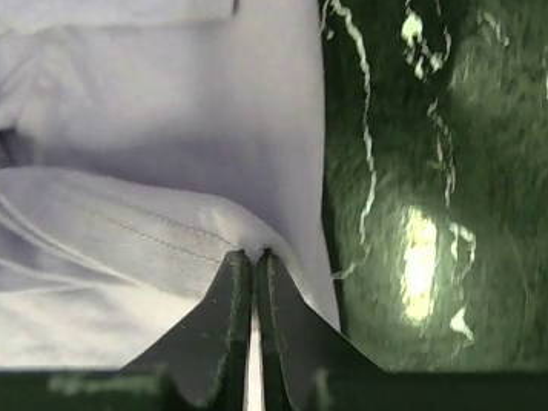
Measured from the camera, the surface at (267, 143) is 0.196 meters away.
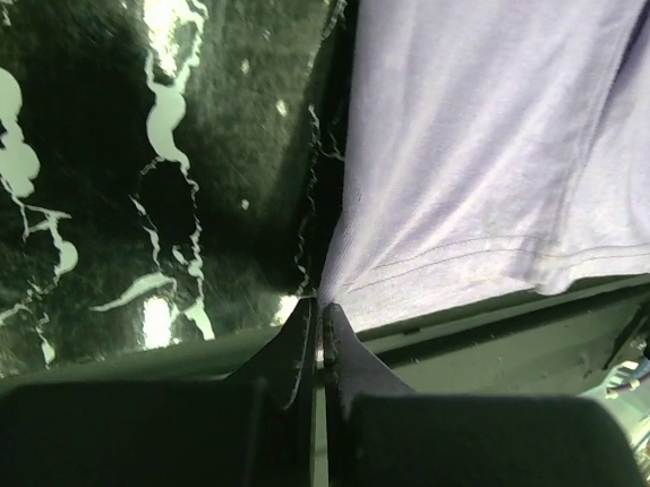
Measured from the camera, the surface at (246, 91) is 0.115 meters away.
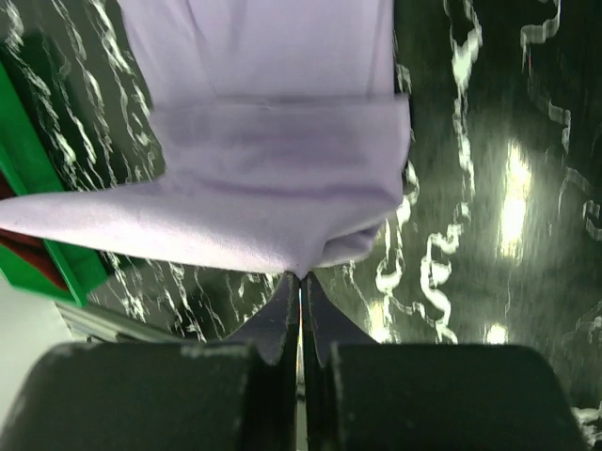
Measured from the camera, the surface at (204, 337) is 0.530 meters away.
